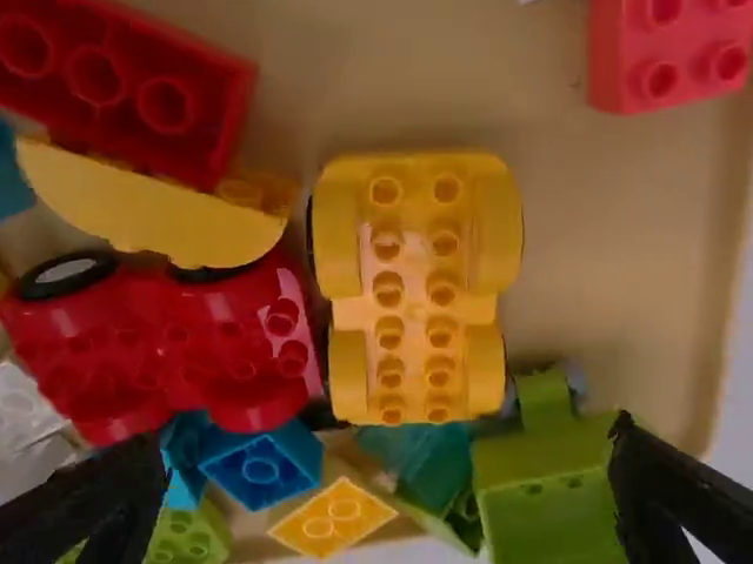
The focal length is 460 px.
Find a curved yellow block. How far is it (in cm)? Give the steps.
Pixel: (153, 209)
Edges: (37, 192), (284, 230)
Span in the image = sqrt((284 - 37)**2 + (230 - 192)**2) = 250 px
True span ~ 6.1 cm
Depth = focal length * true span / span in the image = 460 * 6.1 / 250 = 11.2 cm
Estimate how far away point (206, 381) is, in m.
0.149
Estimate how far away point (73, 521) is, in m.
0.068
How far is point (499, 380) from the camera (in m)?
0.149
